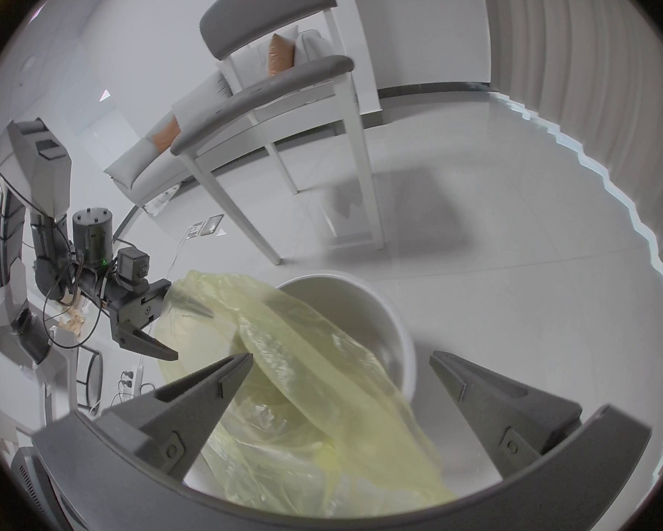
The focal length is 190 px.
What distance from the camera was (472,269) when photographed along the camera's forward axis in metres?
0.407

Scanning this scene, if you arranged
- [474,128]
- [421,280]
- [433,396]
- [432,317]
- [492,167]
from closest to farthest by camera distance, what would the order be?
1. [433,396]
2. [432,317]
3. [421,280]
4. [492,167]
5. [474,128]

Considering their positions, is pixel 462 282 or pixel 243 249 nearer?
pixel 462 282

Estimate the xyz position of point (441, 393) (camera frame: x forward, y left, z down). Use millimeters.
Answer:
(303, -213, 253)

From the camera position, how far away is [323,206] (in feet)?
2.335

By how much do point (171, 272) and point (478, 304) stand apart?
127.1cm

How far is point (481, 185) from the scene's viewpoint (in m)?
0.528

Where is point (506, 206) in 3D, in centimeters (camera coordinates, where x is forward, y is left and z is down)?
(45.5, -55.2, -18.4)

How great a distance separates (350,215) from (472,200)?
0.408 meters

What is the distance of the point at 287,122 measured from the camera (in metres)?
0.269

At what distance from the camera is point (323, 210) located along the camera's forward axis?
69.5 cm

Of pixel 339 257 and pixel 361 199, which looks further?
pixel 361 199

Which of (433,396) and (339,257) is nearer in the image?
(433,396)

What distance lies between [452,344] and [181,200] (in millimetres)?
2083

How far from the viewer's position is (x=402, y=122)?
3.091ft

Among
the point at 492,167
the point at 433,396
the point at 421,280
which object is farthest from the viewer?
the point at 492,167

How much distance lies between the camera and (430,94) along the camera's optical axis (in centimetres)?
117.7

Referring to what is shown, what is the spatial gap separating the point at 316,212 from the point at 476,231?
1.755 ft

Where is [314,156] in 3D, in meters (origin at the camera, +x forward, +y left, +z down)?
(0.981, 0.100, -0.600)

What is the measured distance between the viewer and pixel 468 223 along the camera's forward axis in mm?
474

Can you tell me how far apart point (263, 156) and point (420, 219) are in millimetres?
1252

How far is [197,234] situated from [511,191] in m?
1.450

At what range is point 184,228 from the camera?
1.065 m
